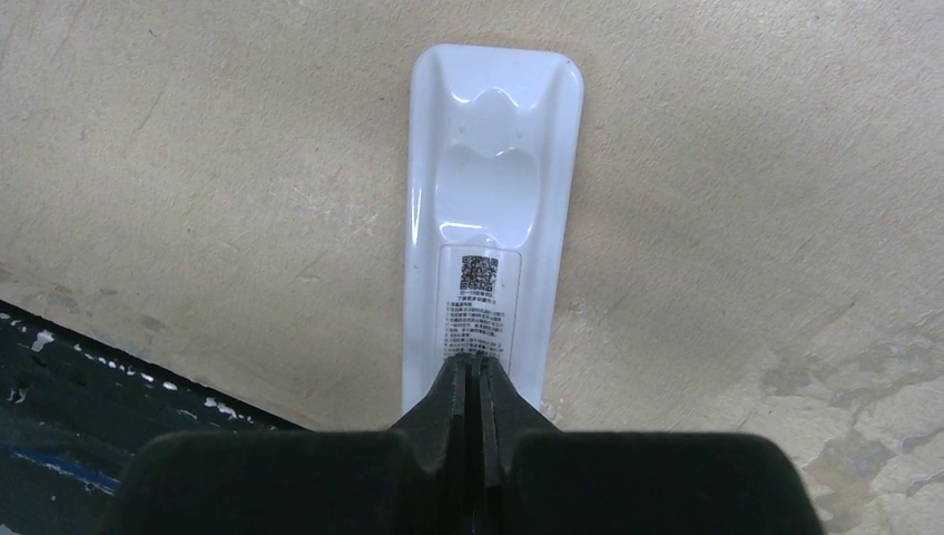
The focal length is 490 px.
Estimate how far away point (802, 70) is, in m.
0.140
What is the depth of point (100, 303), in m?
0.186
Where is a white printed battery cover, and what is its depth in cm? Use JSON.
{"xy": [497, 97], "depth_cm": 13.2}
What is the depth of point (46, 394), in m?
0.199
